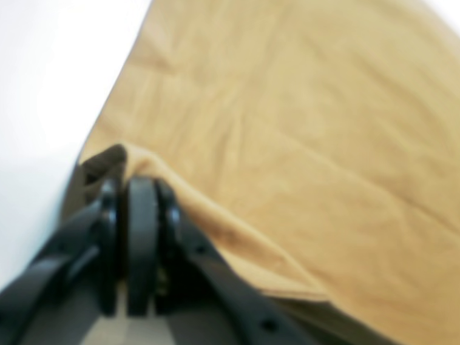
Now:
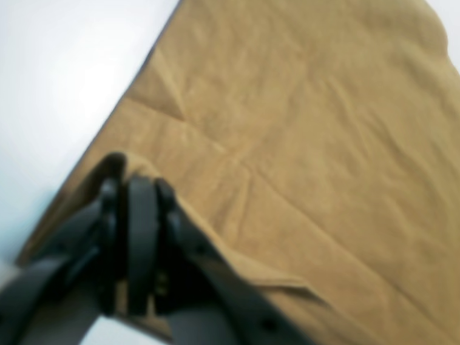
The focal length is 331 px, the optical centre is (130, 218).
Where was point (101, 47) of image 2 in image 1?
[108, 15]
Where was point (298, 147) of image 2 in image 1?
[284, 78]
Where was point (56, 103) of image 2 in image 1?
[79, 57]
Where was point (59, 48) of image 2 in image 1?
[77, 19]
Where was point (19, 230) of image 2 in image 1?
[61, 151]
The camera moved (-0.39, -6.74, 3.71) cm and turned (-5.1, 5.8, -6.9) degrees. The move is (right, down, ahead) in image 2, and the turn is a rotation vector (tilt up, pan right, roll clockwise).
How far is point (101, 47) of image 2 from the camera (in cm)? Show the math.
In image 1: (108, 15)
Lens distortion: small
With the camera's turn undone = (108, 15) rotated by (5.1, -5.8, 6.9) degrees = (100, -33)
Parallax in y = -33 - 47 = -80 px
Pixels from centre = -33 - 218 = -251 px
Depth = (focal length * move down - pixels from centre * move ahead) / parallax = (331 * (-6.74) - (-251) * 3.71) / (-80) = (-2230.94 - (-931.21)) / (-80) = -1299.73 / (-80) = 16.2 cm
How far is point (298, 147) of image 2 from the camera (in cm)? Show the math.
In image 1: (284, 78)
Lens distortion: small
With the camera's turn undone = (284, 78) rotated by (5.1, -5.8, 6.9) degrees = (267, 67)
Parallax in y = 67 - 147 = -80 px
Pixels from centre = 67 - 218 = -151 px
Depth = (focal length * move down - pixels from centre * move ahead) / parallax = (331 * (-6.74) - (-151) * 3.71) / (-80) = (-2230.94 - (-560.21)) / (-80) = -1670.73 / (-80) = 20.9 cm
